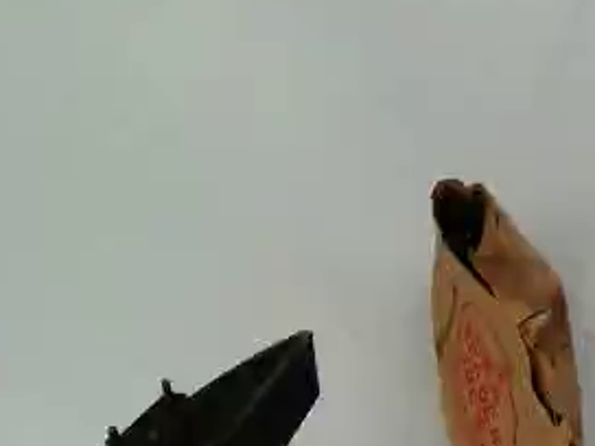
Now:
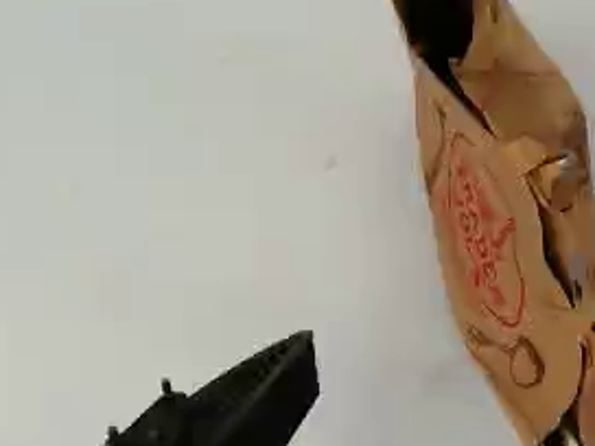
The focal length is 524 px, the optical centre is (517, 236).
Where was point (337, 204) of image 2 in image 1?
[359, 372]
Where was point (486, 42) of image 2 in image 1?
[492, 238]
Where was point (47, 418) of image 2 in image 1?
out of view
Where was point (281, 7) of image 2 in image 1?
[332, 219]
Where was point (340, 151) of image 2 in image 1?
[365, 328]
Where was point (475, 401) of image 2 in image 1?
out of view
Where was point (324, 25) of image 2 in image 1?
[363, 231]
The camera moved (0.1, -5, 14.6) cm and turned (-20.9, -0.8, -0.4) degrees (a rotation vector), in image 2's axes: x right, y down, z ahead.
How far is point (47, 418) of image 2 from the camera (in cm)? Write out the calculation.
In image 1: out of view, so can't triangulate
Depth by eye ≈ 74.3 cm
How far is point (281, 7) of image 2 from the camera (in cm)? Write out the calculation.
In image 1: (332, 219)
Lens distortion: small
Corrected for the turn = (332, 219) rotated by (20.9, 0.8, 0.4) degrees = (326, 15)
Parallax in x = 326 - 281 = 45 px
Pixels from centre = 326 - 517 = -191 px
Depth = (focal length · move right - pixels from centre · move ahead) / parallax = (524 · 0.1 - (-191) · 14.6) / 45 = (52.4 - (-2788.6)) / 45 = 2841 / 45 = 63.1 cm
